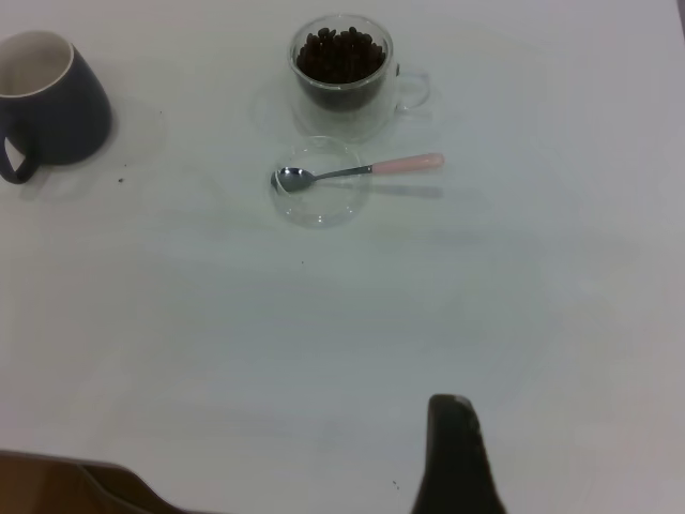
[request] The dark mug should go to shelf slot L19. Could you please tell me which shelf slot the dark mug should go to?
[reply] The dark mug should go to shelf slot L19.
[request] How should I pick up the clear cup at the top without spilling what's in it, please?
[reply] Gently, keeping it upright
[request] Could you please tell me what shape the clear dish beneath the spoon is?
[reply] The clear dish is round.
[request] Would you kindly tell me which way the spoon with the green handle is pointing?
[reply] The spoon's handle is pink, not green
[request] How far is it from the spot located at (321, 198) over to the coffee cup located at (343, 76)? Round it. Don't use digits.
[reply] ten centimetres
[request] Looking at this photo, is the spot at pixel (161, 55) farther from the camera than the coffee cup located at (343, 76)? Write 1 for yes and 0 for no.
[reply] 1
